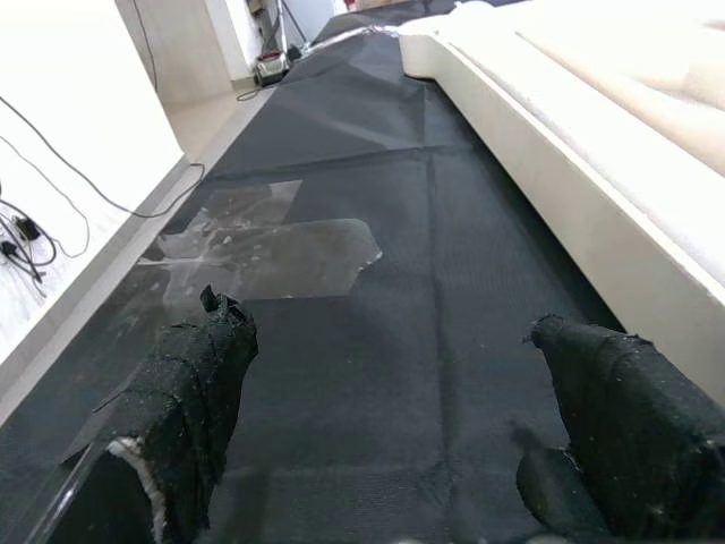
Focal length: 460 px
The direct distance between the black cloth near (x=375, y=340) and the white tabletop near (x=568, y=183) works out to 9.7 cm.
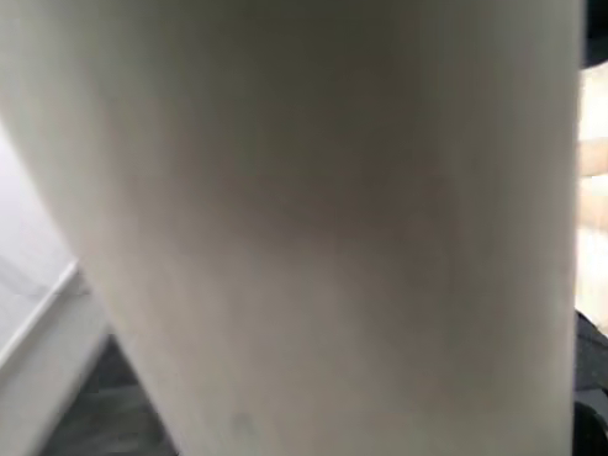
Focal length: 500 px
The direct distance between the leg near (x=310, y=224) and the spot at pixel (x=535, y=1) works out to 3.3 cm.
